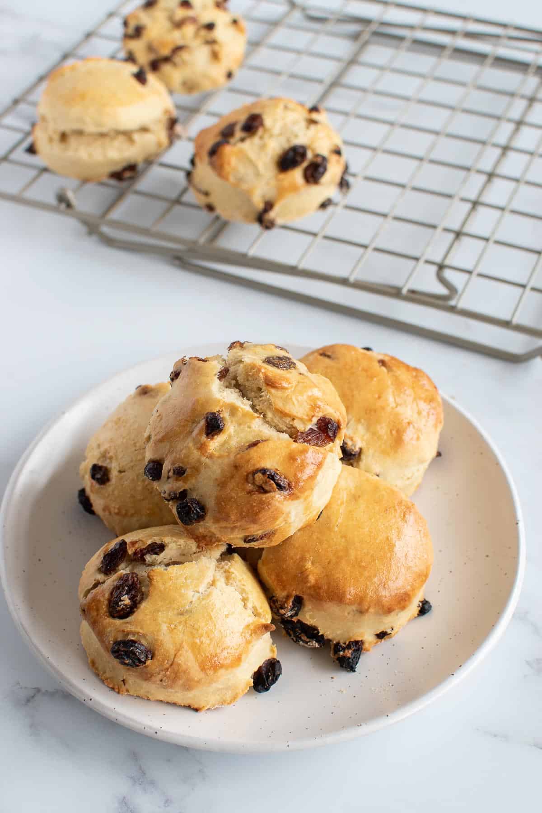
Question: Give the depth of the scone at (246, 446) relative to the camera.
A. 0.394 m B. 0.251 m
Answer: A

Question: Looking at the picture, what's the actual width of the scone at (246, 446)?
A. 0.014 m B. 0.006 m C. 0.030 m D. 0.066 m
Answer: D

